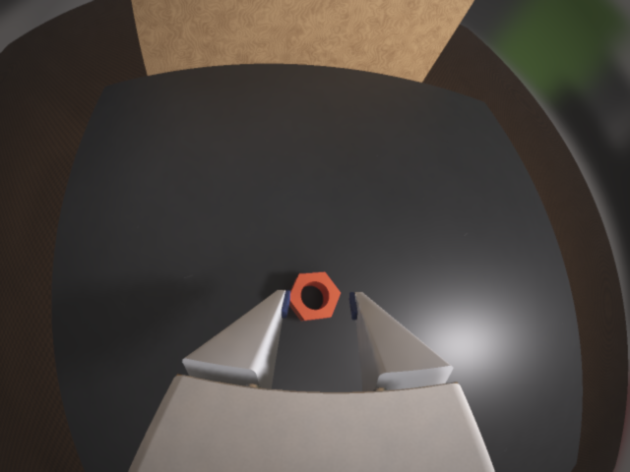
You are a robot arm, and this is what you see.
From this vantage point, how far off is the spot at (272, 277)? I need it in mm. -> 187
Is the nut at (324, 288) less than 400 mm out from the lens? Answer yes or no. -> yes
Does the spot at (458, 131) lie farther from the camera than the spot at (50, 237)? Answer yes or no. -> no
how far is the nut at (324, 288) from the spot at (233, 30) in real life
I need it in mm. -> 511
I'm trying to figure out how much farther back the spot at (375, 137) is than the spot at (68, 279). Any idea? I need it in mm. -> 125
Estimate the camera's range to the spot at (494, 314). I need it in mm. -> 219
